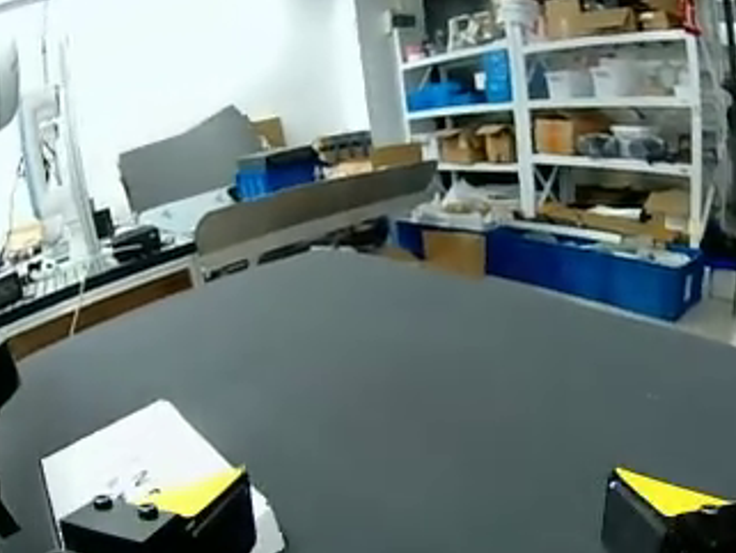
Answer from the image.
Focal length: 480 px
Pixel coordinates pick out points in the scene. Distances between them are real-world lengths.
Query: What's the distance between point <374, 58> and point <143, 92>? Roughly is fine.
Result: 1.8 metres
Query: Does point <129, 26> lie beyond 1 metre of the camera? Answer yes or no.
Result: Yes
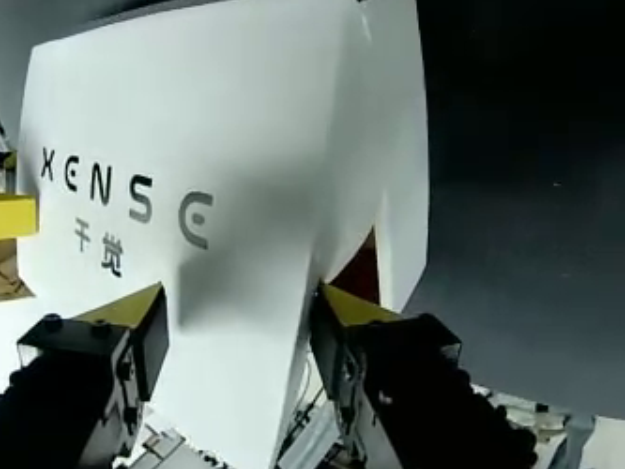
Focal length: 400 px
Query: What's the distance between point <166, 122> and point <451, 132>? Roughly is fine.
Result: 0.1 metres
Query: Does point <432, 233> lie beyond 0.4 metres of the camera? Answer yes or no.
Result: No
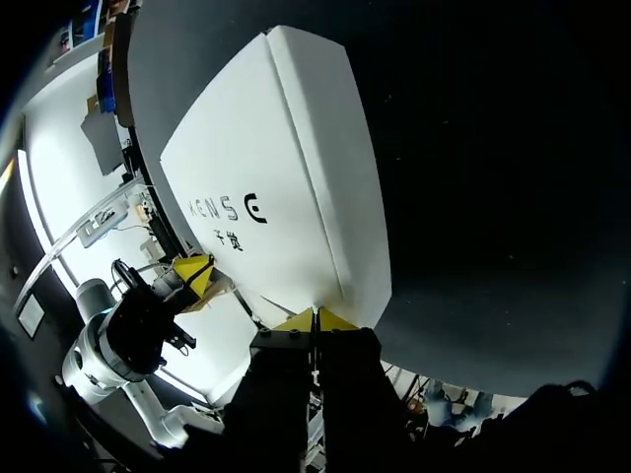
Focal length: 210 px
Query: What's the distance between point <216, 319> and point <295, 223>? Roughly is fine.
Result: 4.1 metres
Query: Does point <223, 185> lie beyond 0.2 metres of the camera? Answer yes or no.
Result: No
